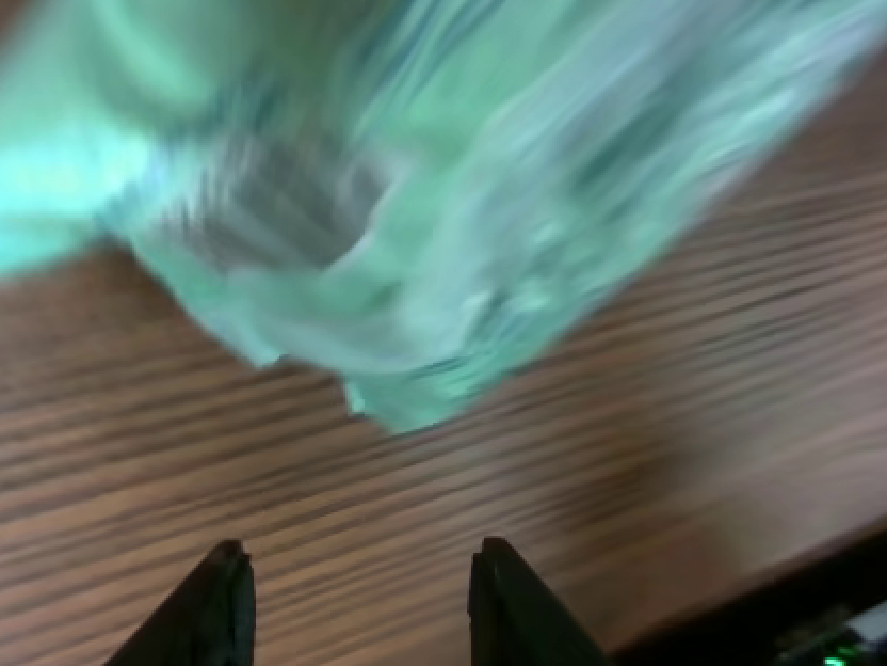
(1) Which direction along each gripper axis, and how far, to get the fingertips on the teal pack?
A) right 5 mm / down 54 mm / forward 27 mm
B) right 5 mm / up 54 mm / forward 27 mm
Solution: B
